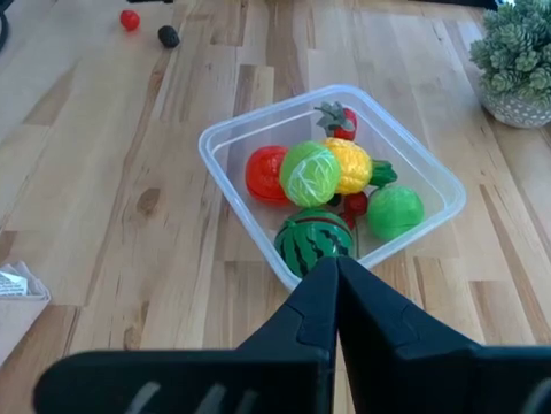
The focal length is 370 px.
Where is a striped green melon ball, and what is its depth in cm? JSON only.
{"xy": [311, 167], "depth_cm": 28.4}
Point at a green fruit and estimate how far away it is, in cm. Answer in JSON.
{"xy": [395, 213], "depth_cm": 32.3}
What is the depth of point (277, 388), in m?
0.035
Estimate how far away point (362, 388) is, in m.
0.076
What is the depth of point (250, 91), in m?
0.480
